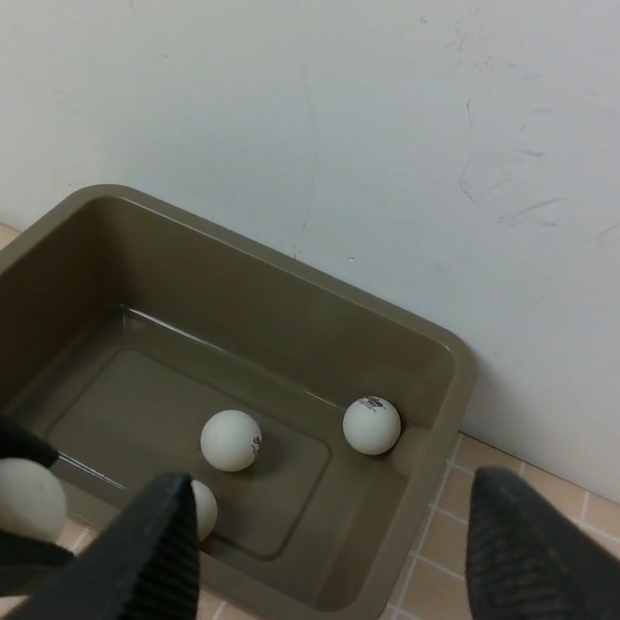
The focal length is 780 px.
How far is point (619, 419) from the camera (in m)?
0.52
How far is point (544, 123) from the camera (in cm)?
40.7
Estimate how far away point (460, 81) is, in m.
0.41
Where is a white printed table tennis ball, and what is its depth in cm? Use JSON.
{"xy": [232, 431], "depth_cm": 50.2}
